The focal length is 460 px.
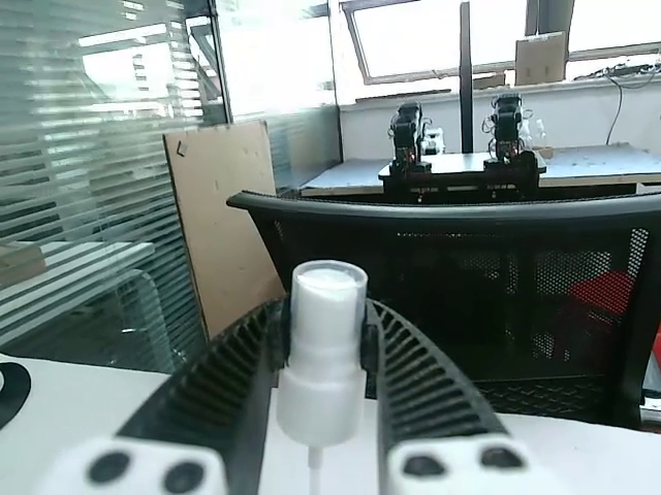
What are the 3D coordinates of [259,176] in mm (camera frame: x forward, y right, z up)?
(1263, -216, 193)

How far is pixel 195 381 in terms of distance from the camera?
0.10m

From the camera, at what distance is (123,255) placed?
98.8 cm

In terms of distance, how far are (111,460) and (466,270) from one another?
53.1 cm

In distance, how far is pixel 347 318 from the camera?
128 mm

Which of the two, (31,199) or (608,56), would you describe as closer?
(31,199)

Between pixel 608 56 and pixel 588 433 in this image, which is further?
pixel 608 56

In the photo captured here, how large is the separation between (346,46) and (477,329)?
6.755ft

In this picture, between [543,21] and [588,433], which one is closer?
[588,433]

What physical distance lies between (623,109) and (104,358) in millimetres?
2231

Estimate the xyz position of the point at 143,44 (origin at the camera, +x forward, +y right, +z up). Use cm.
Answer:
(103.4, -43.4, 44.9)

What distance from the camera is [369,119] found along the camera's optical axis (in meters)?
2.35

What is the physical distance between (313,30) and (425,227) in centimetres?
165.6

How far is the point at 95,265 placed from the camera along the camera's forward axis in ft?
3.02

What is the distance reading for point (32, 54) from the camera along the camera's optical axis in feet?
2.60

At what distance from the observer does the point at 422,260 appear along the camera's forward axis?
1.877 ft

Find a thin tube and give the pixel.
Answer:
(312,458)

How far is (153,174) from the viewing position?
1067 millimetres
